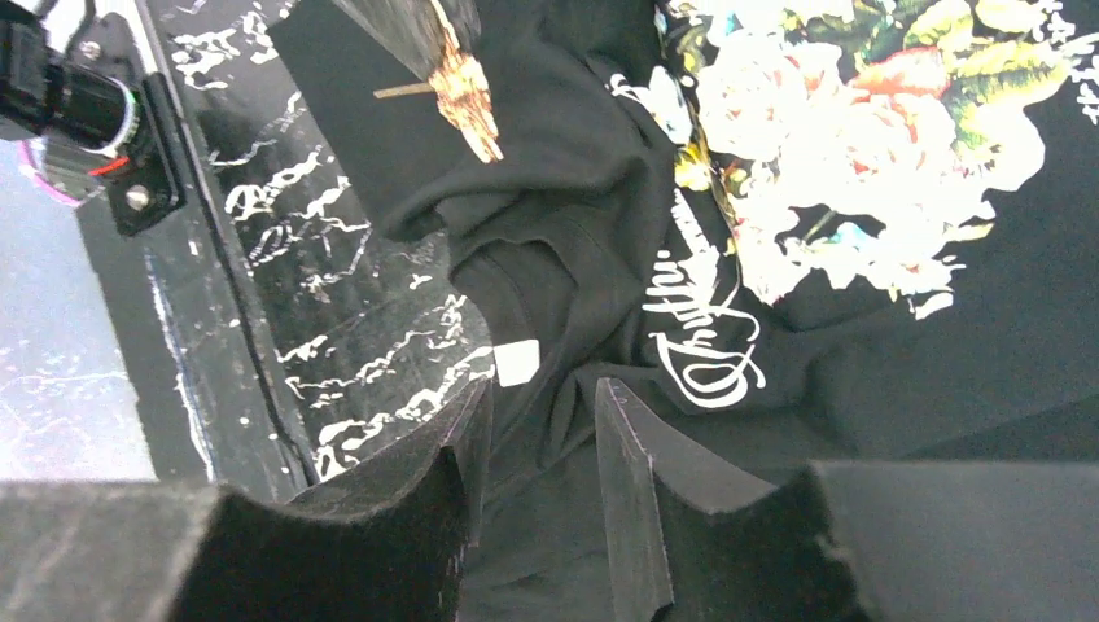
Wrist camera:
Q1. If the image were flipped only top to bottom, which side of the brooch would the white lettering be on, left or right?
A1. Right

Q2. Does moving the white lettering a short way to the left in the image take it farther from the brooch?
A2. No

Q3. Were both items moved onto the same ray from the camera without changing their distances, which would be the occluder, the white lettering or the brooch?
A3. The brooch

